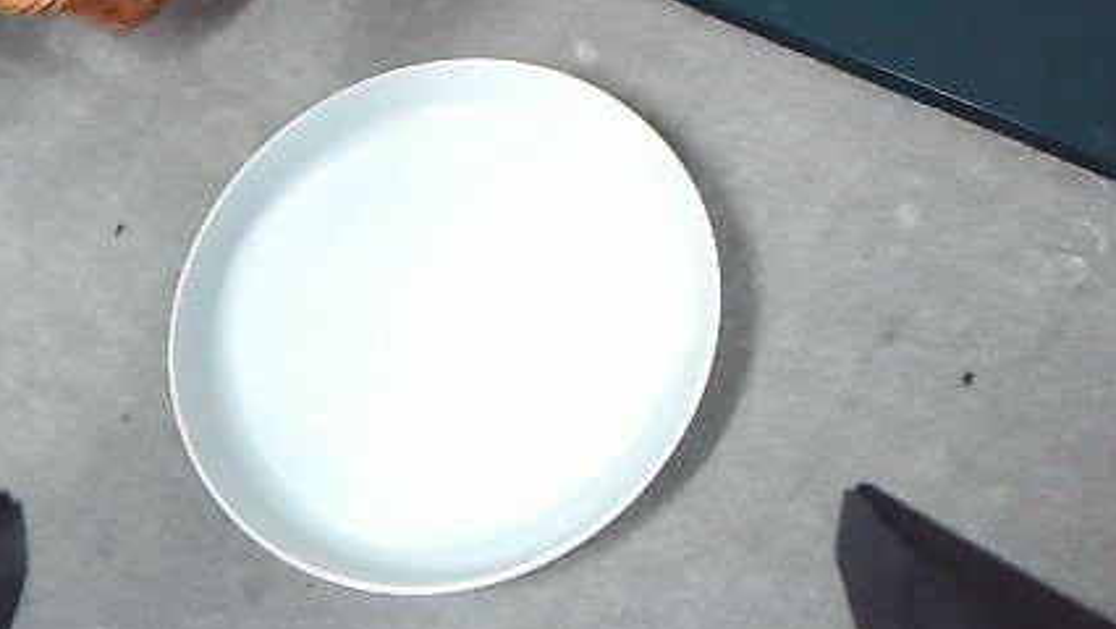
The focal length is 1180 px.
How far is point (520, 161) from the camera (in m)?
0.412
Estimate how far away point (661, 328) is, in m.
0.370
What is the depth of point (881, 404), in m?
0.349
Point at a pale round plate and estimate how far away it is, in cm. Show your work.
Pixel: (449, 300)
Edge pixels: (242, 528), (646, 124)
Apparent size = √((646 - 242)² + (528 - 124)²) = 571 px
Physical size ≈ 18.4 cm
Depth = focal length · physical size / apparent size = 1180 · 18.4 / 571 = 38.0 cm
